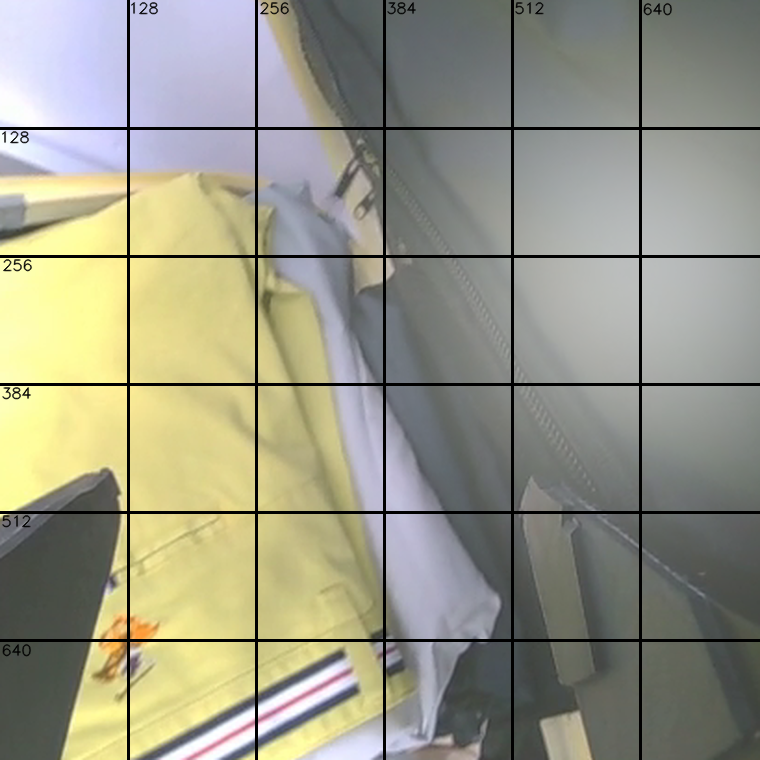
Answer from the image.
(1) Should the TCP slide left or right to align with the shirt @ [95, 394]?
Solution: Left
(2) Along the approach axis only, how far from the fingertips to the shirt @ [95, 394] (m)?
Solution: 0.112 metres
